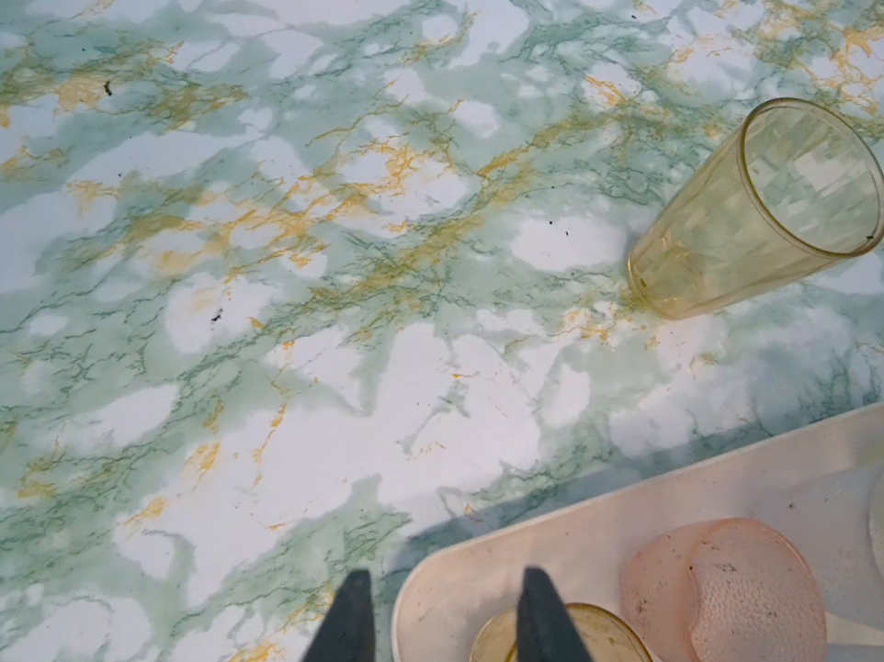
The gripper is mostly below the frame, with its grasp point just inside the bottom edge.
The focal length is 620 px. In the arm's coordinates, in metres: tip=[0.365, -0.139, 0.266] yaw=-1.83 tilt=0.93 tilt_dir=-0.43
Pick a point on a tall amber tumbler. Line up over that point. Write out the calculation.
Tall amber tumbler: pixel (731, 257)
Spot straight below the gripper: (326, 574)
Gap right in the picture ≈ 0.189 m
Gap up in the picture ≈ 0.137 m
Picture right, in the arm's axes = (cos(yaw), sin(yaw)) = (cos(-1.83), sin(-1.83)) = (-0.256, -0.967)
Picture up, in the arm's axes = (-sin(yaw), cos(yaw)) = (0.967, -0.256)
Move = gap right × picture right + gap up × picture up = 0.189 × (-0.256, -0.967) + 0.137 × (0.967, -0.256) = (0.084, -0.218) m
Target = tip + move = (0.365, -0.139) + (0.084, -0.218) = (0.449, -0.357) m
Distance to move = √(0.084² + (-0.218)²) = 0.234 m
Lined up already (within 0.02 m)? 0.234 ≥ 0.02, so no
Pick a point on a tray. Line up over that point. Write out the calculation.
Tray: pixel (579, 541)
Spot straight below the gripper: (326, 574)
Gap right in the picture ≈ 0.139 m
Gap up in the picture ≈ 0.015 m
Picture right, in the arm's axes = (cos(yaw), sin(yaw)) = (cos(-1.83), sin(-1.83)) = (-0.256, -0.967)
Picture up, in the arm's axes = (-sin(yaw), cos(yaw)) = (0.967, -0.256)
Move = gap right × picture right + gap up × picture up = 0.139 × (-0.256, -0.967) + 0.015 × (0.967, -0.256) = (-0.021, -0.138) m
Target = tip + move = (0.365, -0.139) + (-0.021, -0.138) = (0.344, -0.277) m
Distance to move = √((-0.021)² + (-0.138)²) = 0.140 m
Lined up already (within 0.02 m)? 0.140 ≥ 0.02, so no
